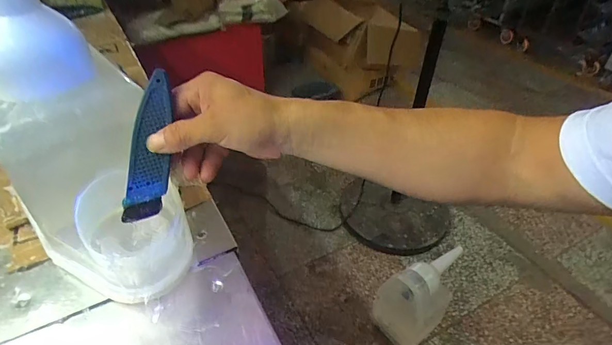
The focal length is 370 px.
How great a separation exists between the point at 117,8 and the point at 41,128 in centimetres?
147.0

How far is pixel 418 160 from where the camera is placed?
0.338 metres

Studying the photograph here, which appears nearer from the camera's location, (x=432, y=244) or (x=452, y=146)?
(x=452, y=146)

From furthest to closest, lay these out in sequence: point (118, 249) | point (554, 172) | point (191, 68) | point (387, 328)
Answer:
point (191, 68)
point (387, 328)
point (118, 249)
point (554, 172)

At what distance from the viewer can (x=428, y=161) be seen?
0.338 metres

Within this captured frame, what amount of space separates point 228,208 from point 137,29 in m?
0.699

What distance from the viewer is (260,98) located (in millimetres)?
322

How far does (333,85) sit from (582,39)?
4.791 ft

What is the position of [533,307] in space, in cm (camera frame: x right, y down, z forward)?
(67.8, 40.0, 110.6)

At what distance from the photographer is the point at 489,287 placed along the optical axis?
115.2 centimetres

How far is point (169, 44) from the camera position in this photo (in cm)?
132.7

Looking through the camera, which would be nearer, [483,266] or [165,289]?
[165,289]

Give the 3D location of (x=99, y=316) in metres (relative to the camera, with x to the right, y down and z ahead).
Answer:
(-0.196, 0.137, 0.354)

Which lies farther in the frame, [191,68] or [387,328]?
[191,68]

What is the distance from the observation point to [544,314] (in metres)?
1.088

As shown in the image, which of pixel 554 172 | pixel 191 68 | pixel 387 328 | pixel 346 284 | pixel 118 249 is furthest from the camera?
pixel 191 68

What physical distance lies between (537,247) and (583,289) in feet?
0.543

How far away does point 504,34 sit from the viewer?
6.807ft

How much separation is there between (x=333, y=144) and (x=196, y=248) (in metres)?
0.199

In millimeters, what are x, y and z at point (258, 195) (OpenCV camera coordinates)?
(-168, 84, 1327)

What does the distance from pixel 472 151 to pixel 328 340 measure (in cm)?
85.9

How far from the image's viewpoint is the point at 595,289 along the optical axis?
114.7cm

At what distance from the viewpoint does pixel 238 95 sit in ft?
1.038
